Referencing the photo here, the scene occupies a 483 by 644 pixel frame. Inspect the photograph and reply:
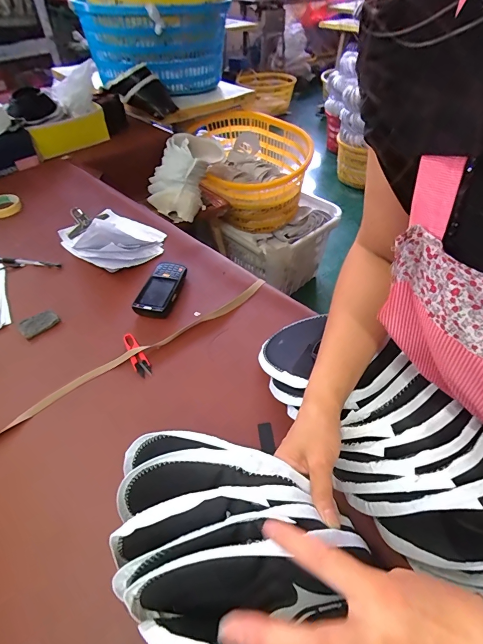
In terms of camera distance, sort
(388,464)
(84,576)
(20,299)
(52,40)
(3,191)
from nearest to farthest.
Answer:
(388,464) < (84,576) < (20,299) < (3,191) < (52,40)

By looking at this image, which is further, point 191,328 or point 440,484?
point 191,328

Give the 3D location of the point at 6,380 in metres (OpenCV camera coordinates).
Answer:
(-0.422, 0.106, 0.632)

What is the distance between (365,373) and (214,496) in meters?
0.23

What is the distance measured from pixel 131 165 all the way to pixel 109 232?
65.6 centimetres

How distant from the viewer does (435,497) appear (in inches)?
13.86

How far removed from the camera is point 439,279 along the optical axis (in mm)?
250

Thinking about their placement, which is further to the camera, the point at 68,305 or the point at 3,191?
the point at 3,191

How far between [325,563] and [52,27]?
2.47m

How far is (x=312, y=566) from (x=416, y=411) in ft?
0.75

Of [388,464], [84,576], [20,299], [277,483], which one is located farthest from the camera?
[20,299]

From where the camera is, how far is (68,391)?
22.76 inches

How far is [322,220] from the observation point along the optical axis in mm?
1460

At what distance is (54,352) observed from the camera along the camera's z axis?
0.67 metres

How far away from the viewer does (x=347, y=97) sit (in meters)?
1.94

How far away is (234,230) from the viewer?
4.782 ft

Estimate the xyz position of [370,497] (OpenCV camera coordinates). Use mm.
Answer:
(147, 201, 402)

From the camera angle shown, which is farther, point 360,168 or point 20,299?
point 360,168

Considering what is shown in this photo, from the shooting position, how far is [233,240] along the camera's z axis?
1475 mm

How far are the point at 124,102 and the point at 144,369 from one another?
106.7 cm

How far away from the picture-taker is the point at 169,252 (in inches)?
32.24

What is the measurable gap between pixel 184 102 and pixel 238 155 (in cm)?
30.4

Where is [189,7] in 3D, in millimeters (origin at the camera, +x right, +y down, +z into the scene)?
(-173, -1053, 1175)
